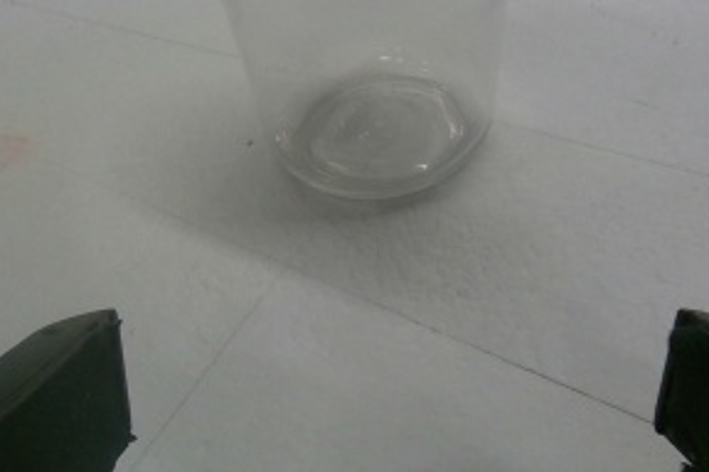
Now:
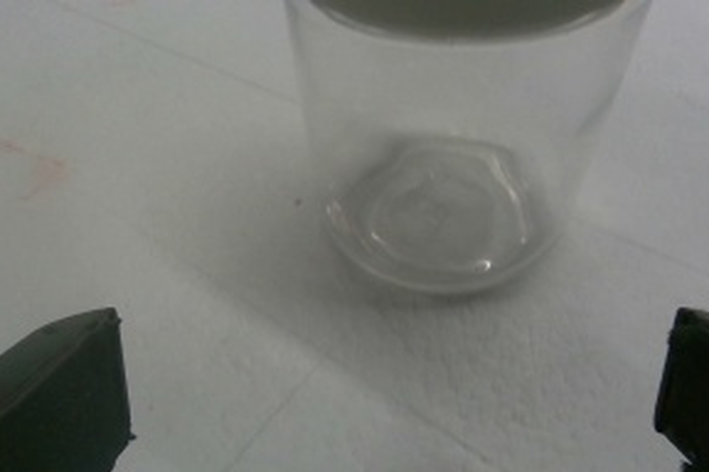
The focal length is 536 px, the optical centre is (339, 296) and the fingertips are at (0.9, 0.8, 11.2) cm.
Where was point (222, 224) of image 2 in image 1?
[182, 171]
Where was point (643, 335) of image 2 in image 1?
[570, 211]
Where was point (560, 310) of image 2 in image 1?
[493, 201]
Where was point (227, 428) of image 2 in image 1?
[202, 338]
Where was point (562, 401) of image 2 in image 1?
[501, 275]
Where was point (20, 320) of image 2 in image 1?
[7, 278]
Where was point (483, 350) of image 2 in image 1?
[427, 242]
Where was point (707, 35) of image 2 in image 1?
out of view
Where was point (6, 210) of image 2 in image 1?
out of view
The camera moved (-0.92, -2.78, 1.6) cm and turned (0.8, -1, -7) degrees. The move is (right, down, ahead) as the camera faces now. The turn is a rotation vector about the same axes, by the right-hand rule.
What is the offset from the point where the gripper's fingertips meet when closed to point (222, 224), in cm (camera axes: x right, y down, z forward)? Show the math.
Same point in image 1: (182, 171)
Lens distortion: small
With the camera's turn undone = (182, 171) rotated by (-0.8, 1, 7) degrees = (208, 162)
Shift in y = 162 - 224 = -62 px
Pixels from centre = 162 - 296 = -134 px
Depth = (focal length * move down - pixels from centre * move ahead) / shift = (536 * (-2.78) - (-134) * 1.6) / (-62) = (-1490.08 - (-214.4)) / (-62) = -1275.68 / (-62) = 20.6 cm
Right of the camera = (x - centre x) * depth / focal length = (222 - 339) * 20.6 / 536 = -4.5 cm
Down from the camera = (y - centre y) * depth / focal length = (224 - 296) * 20.6 / 536 = -2.8 cm
From the fingertips = (right, down, depth) - fingertips = (-4.5, -2.8, 20.6) - (0.9, 0.8, 11.2) = (-5.4, -3.6, 9.4) cm
Between the fingers? no
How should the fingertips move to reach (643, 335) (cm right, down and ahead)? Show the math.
Same point in image 1: (570, 211)
Lens distortion: small
With the camera's turn undone = (570, 211) rotated by (-0.8, 1, 7) degrees = (589, 248)
Shift in y = 248 - 335 = -87 px
Pixels from centre = 248 - 296 = -48 px
Depth = (focal length * move down - pixels from centre * move ahead) / shift = (536 * (-2.78) - (-48) * 1.6) / (-87) = (-1490.08 - (-76.8)) / (-87) = -1413.28 / (-87) = 16.2 cm
Right of the camera = (x - centre x) * depth / focal length = (643 - 339) * 16.2 / 536 = 9.2 cm
Down from the camera = (y - centre y) * depth / focal length = (335 - 296) * 16.2 / 536 = 1.2 cm
From the fingertips = (right, down, depth) - fingertips = (9.2, 1.2, 16.2) - (0.9, 0.8, 11.2) = (8.3, 0.4, 5.0) cm
Between the fingers? no
